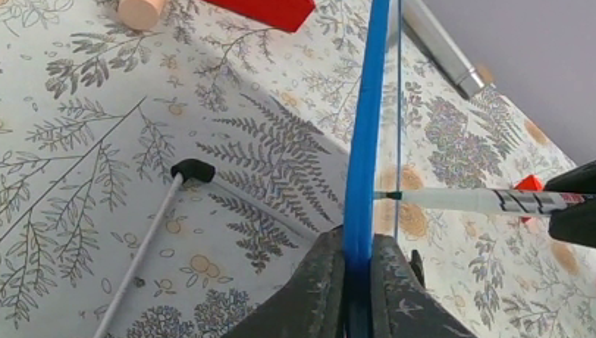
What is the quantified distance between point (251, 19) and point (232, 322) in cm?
27.9

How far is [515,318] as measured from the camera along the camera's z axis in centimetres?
47.5

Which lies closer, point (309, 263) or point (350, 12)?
point (309, 263)

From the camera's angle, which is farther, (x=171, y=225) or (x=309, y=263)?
(x=171, y=225)

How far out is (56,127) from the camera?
33.4 centimetres

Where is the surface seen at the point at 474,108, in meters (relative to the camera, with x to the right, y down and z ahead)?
(0.199, -0.069, 0.693)

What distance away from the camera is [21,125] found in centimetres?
32.2

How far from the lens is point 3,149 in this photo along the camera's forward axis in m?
0.31

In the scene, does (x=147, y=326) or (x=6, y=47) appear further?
(x=6, y=47)

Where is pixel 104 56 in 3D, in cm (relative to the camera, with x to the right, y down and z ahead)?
(-11.3, -6.7, 38.7)

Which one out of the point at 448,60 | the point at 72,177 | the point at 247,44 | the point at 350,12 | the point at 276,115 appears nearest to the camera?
the point at 72,177

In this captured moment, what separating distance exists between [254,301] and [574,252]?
41.1 centimetres

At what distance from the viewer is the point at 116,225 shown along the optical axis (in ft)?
1.04

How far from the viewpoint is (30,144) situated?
31.8 cm

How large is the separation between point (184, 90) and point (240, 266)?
0.421ft

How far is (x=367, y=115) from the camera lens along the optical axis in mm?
142

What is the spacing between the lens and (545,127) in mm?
815

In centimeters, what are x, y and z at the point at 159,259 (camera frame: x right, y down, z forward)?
(-6.7, 4.4, 31.9)

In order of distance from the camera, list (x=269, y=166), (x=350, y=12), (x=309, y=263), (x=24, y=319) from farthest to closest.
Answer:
(x=350, y=12) → (x=269, y=166) → (x=24, y=319) → (x=309, y=263)

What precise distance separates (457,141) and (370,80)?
18.87 inches

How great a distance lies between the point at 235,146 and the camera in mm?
407

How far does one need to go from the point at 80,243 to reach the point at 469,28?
62.5 centimetres

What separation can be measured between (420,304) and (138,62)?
33.9 cm
